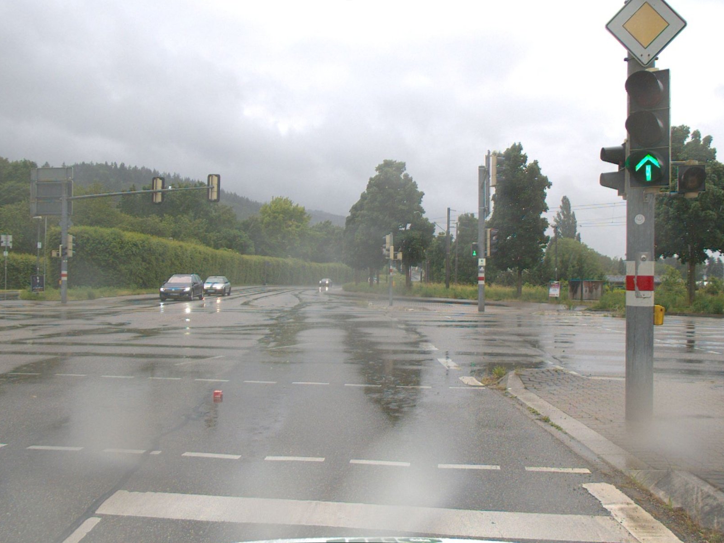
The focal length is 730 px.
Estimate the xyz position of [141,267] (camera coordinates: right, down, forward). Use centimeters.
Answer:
(-1577, -30, 5187)

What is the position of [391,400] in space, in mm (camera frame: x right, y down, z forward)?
(346, 1468, 8758)

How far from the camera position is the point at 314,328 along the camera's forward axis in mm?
20093

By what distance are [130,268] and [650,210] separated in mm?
33549

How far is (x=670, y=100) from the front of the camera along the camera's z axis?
7.46 meters

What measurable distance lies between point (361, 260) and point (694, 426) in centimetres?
5775

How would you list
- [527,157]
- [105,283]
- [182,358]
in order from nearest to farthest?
1. [182,358]
2. [527,157]
3. [105,283]

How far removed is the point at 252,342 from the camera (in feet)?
51.3

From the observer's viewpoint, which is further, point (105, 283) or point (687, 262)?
point (105, 283)

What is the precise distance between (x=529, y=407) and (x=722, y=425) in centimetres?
196

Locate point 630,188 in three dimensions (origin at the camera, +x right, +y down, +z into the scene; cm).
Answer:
(290, -86, 798)

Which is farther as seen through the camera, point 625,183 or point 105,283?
point 105,283

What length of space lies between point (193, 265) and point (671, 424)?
63186mm

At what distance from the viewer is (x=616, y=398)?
351 inches

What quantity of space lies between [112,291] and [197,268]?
26.9 meters

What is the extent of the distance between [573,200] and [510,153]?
1540 inches

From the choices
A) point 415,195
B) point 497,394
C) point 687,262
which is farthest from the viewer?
point 415,195

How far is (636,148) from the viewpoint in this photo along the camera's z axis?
24.4 ft

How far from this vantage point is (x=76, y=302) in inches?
1525

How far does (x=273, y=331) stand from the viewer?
61.6 ft

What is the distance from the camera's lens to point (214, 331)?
18.8 metres

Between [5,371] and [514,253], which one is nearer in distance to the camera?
[5,371]

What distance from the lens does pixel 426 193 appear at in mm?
54770
